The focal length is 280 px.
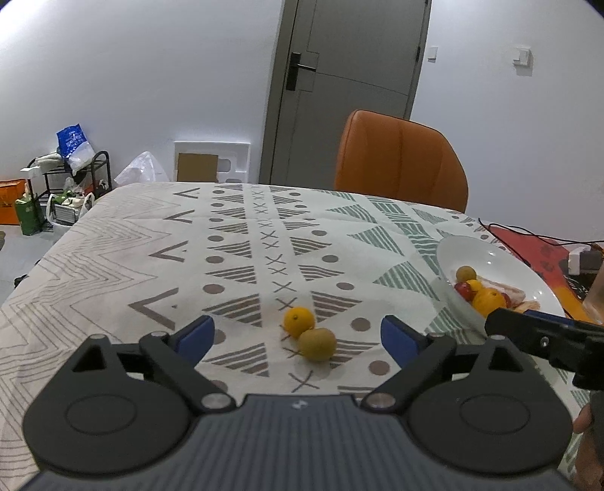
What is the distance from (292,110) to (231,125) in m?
0.359

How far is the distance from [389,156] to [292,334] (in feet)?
2.215

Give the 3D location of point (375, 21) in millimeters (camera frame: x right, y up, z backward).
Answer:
(453, 1362, -1193)

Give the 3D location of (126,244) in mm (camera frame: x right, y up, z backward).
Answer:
(-197, 8, -278)

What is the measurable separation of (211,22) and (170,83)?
1.388 feet

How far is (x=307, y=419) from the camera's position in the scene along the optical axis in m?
0.054

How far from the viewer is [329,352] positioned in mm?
192

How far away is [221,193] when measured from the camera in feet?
1.399

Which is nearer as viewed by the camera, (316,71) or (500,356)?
(500,356)

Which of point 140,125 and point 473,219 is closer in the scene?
point 473,219

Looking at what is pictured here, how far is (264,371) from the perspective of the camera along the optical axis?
186mm

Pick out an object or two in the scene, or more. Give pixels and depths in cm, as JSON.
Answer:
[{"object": "small orange", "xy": [299, 320], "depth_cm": 20.7}, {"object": "greenish fruit", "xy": [318, 344], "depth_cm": 19.1}]

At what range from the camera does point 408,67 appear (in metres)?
1.369

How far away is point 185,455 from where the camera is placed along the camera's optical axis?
0.130 ft

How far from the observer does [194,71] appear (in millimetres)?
1253

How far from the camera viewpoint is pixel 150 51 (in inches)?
44.05

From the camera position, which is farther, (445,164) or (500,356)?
(445,164)

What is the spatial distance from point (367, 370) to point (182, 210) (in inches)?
12.00
